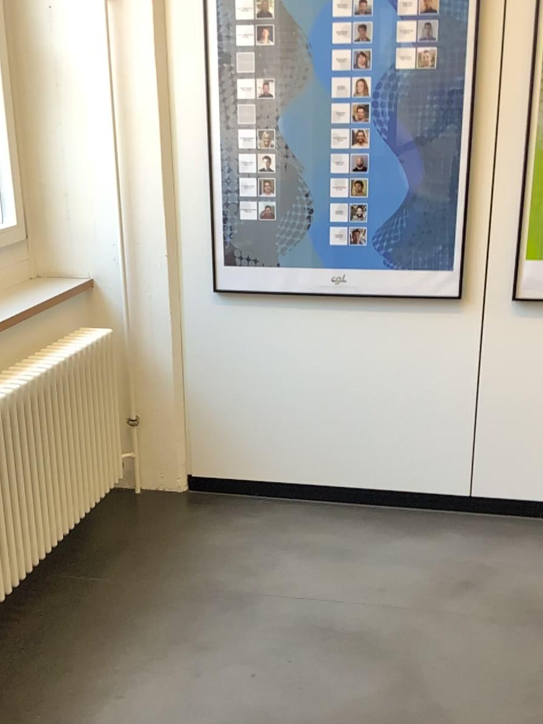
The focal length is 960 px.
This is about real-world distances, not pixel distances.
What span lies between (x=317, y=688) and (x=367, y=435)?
4.21ft

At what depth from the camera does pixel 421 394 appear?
11.8ft

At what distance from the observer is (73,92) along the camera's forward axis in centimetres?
356

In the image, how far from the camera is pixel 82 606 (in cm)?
300

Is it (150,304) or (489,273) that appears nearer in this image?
(489,273)

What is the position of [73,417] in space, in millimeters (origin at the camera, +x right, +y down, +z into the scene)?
(-683, 192, 3305)

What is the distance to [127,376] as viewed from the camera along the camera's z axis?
380 centimetres

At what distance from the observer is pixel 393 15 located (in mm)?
3258

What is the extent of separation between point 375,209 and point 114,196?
38.4 inches

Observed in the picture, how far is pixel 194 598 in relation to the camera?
307cm

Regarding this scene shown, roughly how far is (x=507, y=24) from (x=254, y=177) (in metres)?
0.98

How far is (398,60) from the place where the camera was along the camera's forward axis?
3.29 metres

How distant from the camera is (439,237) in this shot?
11.2 ft

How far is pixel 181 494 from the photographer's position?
3868 mm

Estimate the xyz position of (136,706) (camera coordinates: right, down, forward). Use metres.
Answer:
(-0.36, 0.92, 2.51)

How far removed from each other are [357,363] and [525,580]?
1.00m

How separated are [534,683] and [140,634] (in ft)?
3.79

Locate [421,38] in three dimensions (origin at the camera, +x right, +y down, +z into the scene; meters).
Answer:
(0.49, -1.06, 3.26)

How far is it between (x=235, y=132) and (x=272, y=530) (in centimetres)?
145
